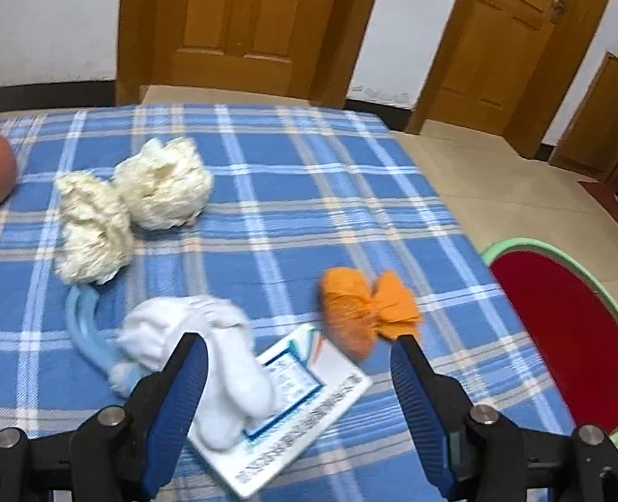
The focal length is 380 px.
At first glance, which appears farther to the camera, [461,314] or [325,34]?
[325,34]

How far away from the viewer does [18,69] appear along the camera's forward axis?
1099 mm

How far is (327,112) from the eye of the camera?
423mm

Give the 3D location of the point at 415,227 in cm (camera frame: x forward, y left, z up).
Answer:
(31.1, -8.9, 2.0)

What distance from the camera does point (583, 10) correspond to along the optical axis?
138.5 cm

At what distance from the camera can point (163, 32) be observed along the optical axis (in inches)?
54.60

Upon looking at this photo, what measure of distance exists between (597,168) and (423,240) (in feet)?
9.556

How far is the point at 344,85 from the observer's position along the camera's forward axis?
153.6 cm

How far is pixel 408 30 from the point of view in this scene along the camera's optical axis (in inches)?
54.43

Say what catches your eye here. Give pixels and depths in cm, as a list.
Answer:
- orange crumpled paper [364, 310]: 21.7 cm
- white tissue wad [96, 233]: 18.4 cm
- flat printed card [309, 422]: 16.4 cm

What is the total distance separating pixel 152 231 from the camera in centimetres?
24.4

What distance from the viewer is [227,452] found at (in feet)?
0.477

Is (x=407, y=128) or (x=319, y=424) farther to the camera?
(x=407, y=128)

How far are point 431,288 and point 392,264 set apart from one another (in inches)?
1.33

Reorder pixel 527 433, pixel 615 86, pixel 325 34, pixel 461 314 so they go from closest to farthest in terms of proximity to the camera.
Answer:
pixel 527 433 < pixel 461 314 < pixel 325 34 < pixel 615 86

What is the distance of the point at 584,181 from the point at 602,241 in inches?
32.02

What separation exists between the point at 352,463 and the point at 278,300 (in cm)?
10.6

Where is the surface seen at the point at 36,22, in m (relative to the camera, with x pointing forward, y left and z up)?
(0.986, 1.044, 0.874)
